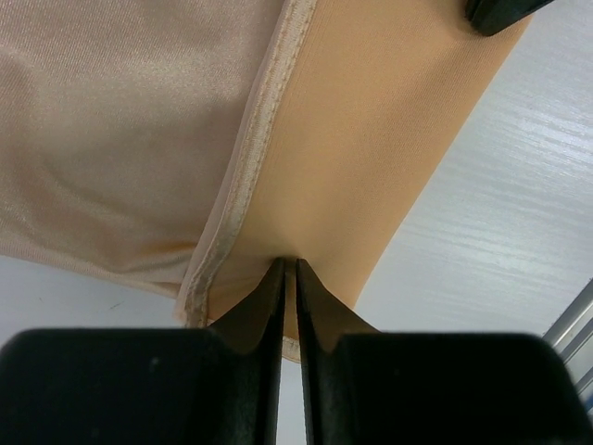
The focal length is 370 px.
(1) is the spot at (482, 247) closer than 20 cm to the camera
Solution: yes
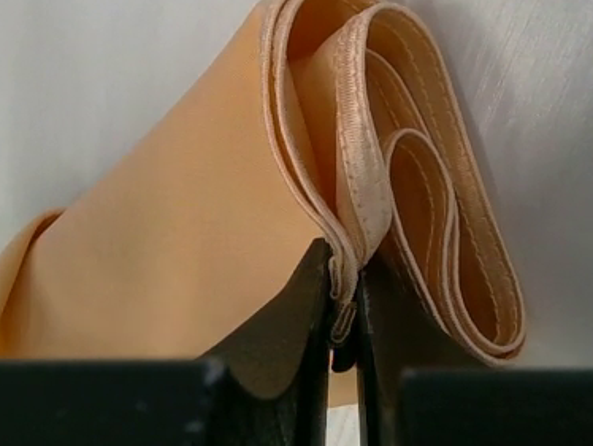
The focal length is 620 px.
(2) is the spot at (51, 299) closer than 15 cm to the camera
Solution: no
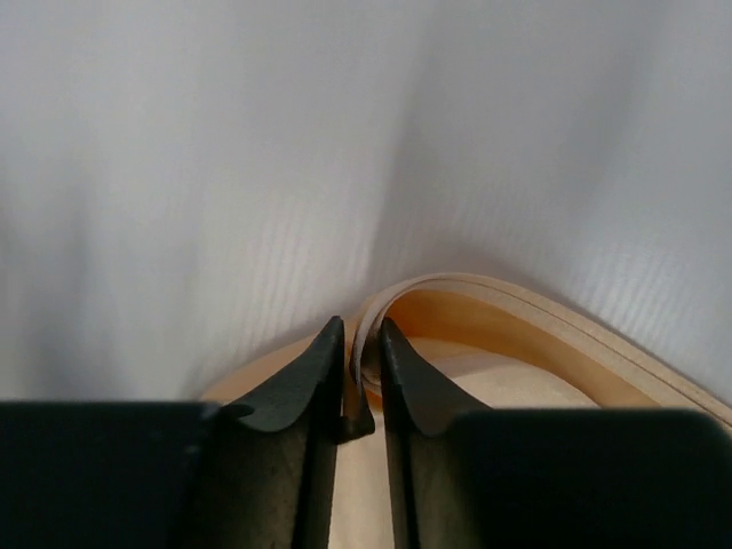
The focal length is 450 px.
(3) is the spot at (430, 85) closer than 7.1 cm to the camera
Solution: no
